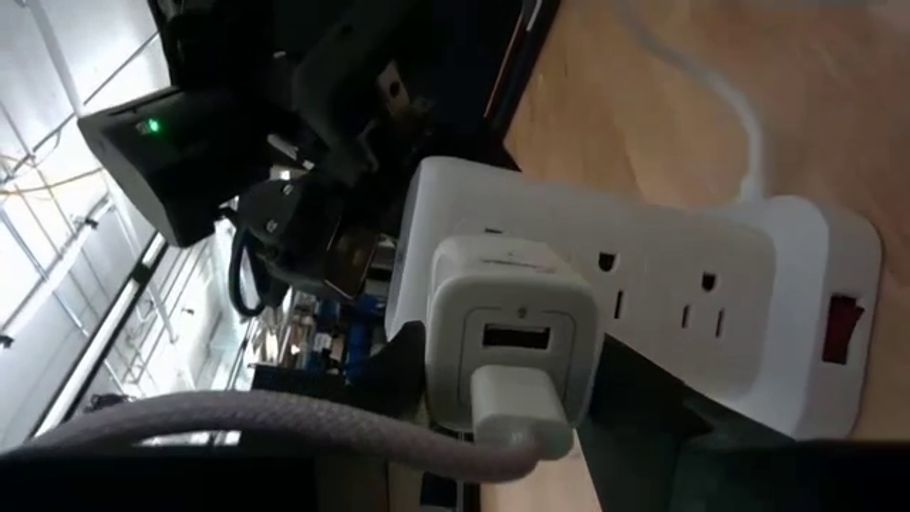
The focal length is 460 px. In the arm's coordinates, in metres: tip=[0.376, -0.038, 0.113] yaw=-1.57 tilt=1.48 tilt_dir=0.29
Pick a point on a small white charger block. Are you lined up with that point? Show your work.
Small white charger block: pixel (506, 334)
Where the gripper would land if lowered vertically: (889, 426)
Offset right in the image ≈ 0.023 m (measured in the arm's xy plane; from this camera angle, the point appears left of the landing spot)
Offset up in the image ≈ -0.021 m (measured in the arm's xy plane; from this camera angle, the point appears above the landing spot)
Image right, in the arm's axes = (cos(yaw), sin(yaw)) = (cos(-1.57), sin(-1.57)) = (0.001, -1.000)
Image up, in the arm's axes = (-sin(yaw), cos(yaw)) = (1.000, 0.001)
Move = offset right · image right + offset up · image up = 0.023 · (0.001, -1.000) + (-0.021) · (1.000, 0.001) = (-0.021, -0.023) m
Goal = tip + move = (0.376, -0.038) + (-0.021, -0.023) = (0.355, -0.061) m
Length of the move = √((-0.021)² + (-0.023)²) = 0.031 m
Lined up (within 0.02 m)? 0.031 ≥ 0.02, so no
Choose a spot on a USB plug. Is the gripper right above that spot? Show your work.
USB plug: pixel (519, 413)
Where the gripper would land if lowered vertically: (889, 426)
Offset right in the image ≈ 0.021 m (measured in the arm's xy plane; from this camera angle, the point appears left of the landing spot)
Offset up in the image ≈ -0.035 m (measured in the arm's xy plane; from this camera angle, the point appears above the landing spot)
Image right, in the arm's axes = (cos(yaw), sin(yaw)) = (cos(-1.57), sin(-1.57)) = (0.001, -1.000)
Image up, in the arm's axes = (-sin(yaw), cos(yaw)) = (1.000, 0.001)
Move = offset right · image right + offset up · image up = 0.021 · (0.001, -1.000) + (-0.035) · (1.000, 0.001) = (-0.035, -0.021) m
Goal = tip + move = (0.376, -0.038) + (-0.035, -0.021) = (0.341, -0.059) m
Length of the move = √((-0.035)² + (-0.021)²) = 0.041 m
Lined up (within 0.02 m)? 0.041 ≥ 0.02, so no
